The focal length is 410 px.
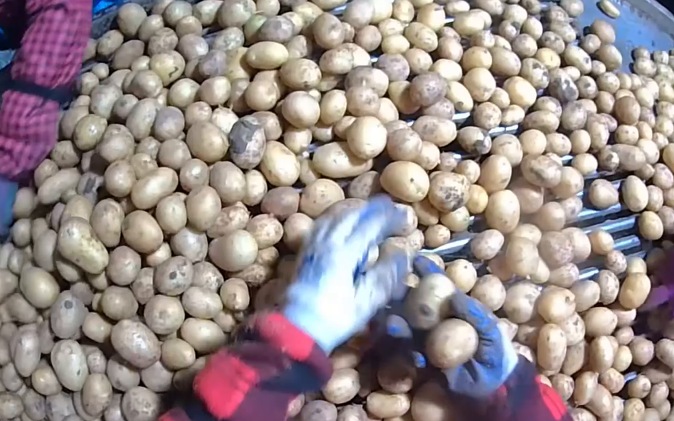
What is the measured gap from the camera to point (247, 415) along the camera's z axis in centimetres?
30.3

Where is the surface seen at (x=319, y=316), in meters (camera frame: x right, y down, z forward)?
(-0.015, 0.090, 0.340)

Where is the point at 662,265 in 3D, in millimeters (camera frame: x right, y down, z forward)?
(486, 58, 466)

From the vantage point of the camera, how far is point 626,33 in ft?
2.08

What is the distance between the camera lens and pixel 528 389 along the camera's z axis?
0.35 meters

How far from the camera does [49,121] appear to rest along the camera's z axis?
48.1 cm

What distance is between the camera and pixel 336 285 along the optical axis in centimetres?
35.3

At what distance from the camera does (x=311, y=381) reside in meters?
0.33

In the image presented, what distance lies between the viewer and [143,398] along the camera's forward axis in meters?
0.43

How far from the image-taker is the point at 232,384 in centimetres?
31.0

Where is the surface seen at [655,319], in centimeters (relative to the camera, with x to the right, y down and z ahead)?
(49.1, 14.4, 47.1)

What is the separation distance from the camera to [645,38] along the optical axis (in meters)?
0.63

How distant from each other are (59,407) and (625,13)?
4.087 feet
